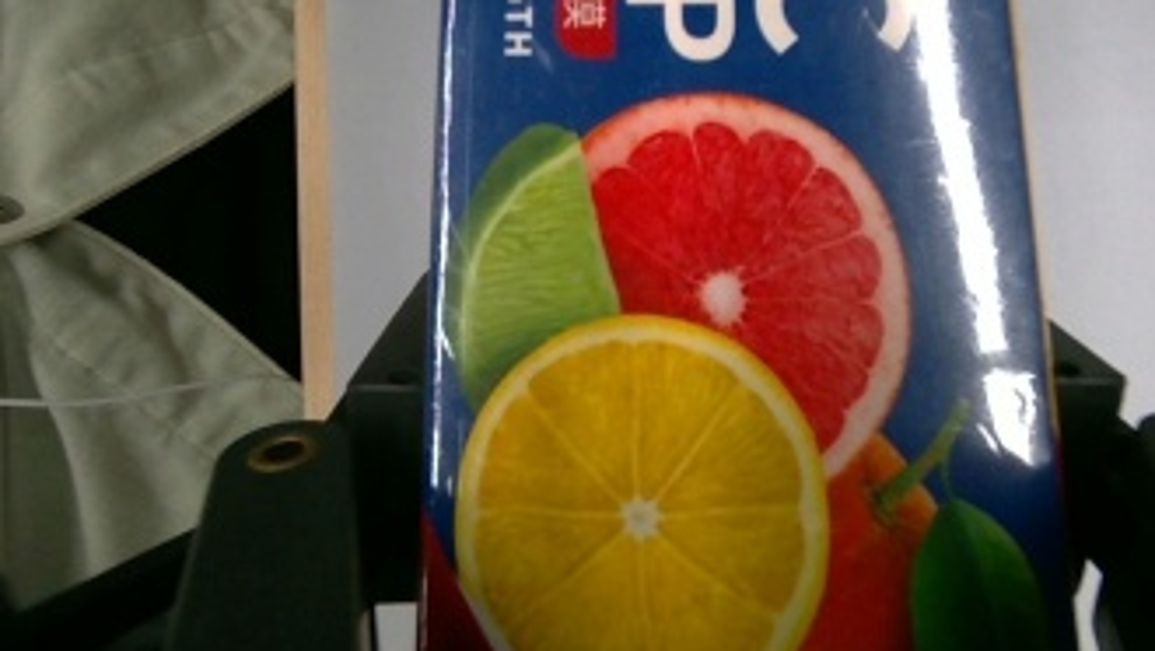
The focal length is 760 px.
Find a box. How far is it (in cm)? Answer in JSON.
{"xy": [740, 463], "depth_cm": 5.6}
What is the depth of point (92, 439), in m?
0.249
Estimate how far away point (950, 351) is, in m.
0.057
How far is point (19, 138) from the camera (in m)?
0.238
